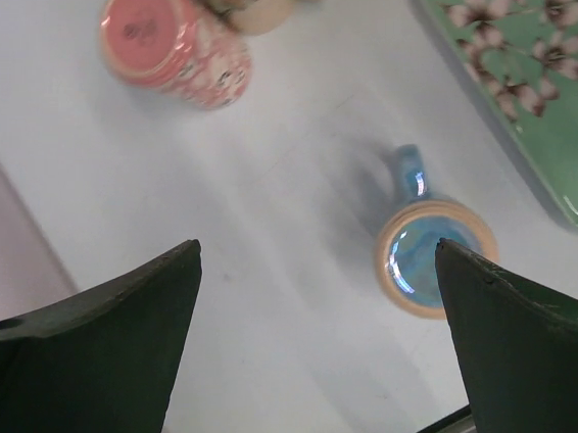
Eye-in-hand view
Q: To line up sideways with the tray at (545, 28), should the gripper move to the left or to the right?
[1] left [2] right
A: 2
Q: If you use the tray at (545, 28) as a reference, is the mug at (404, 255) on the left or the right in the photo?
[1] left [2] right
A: 1
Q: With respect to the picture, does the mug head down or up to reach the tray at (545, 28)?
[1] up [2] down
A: 1
